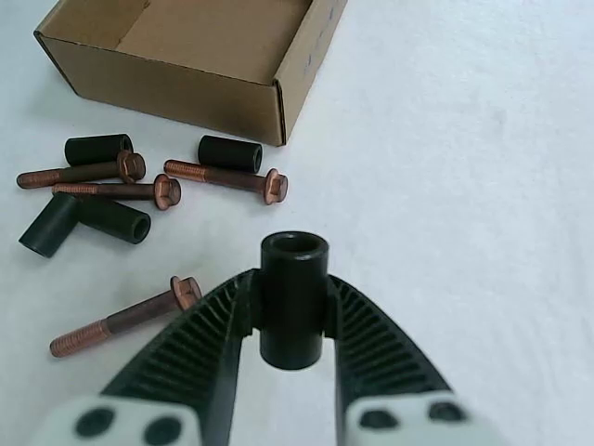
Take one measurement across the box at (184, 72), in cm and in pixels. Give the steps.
Physical size ≈ 16.0 cm
Endpoints: (60, 72), (316, 72)
Size in pixels = 316 − 60 = 256 px
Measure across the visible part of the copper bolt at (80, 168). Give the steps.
Physical size ≈ 6.9 cm
Endpoints: (29, 172), (145, 165)
Size in pixels = √((145 − 29)² + (172 − 165)²) = 116 px
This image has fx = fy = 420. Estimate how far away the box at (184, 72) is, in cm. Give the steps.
Depth = focal length × physical size / size in pixels = 420 × 16.0 / 256 = 26.2 cm
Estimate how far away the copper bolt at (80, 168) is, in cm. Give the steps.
Depth = focal length × physical size / size in pixels = 420 × 6.9 / 116 = 25.0 cm
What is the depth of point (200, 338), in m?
0.103
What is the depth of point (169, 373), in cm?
9.0
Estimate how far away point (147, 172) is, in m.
0.255
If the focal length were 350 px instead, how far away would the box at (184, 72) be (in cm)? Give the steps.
Depth = focal length × physical size / size in pixels = 350 × 16.0 / 256 = 21.9 cm
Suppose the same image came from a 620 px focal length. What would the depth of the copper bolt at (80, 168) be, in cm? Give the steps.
Depth = focal length × physical size / size in pixels = 620 × 6.9 / 116 = 36.9 cm
